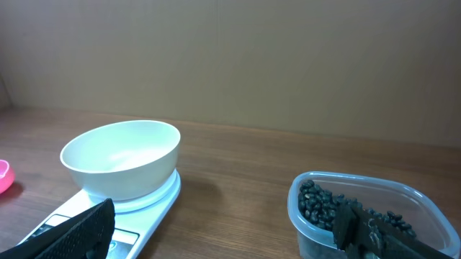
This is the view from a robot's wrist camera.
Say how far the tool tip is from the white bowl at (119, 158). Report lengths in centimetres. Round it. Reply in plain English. From the end effector fingertips to the white bowl at (119, 158) it is 36 centimetres.
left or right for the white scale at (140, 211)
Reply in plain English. Relative to the end effector, the white scale at (140, 211) falls on the left.
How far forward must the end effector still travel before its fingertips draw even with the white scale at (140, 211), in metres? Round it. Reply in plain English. Moving straight along its axis, the tool tip reaches the level of the white scale at (140, 211) after 0.17 metres.
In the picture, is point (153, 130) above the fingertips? Yes.
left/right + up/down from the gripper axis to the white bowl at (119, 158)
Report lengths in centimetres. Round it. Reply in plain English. The in-plane displacement from the gripper axis to the white bowl at (119, 158) amounts to 19 centimetres to the left and 14 centimetres down.
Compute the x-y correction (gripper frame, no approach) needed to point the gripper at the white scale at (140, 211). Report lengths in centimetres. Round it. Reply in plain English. The in-plane displacement from the gripper axis to the white scale at (140, 211) amounts to 12 centimetres to the left and 17 centimetres down.
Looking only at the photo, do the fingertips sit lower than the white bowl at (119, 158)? Yes.
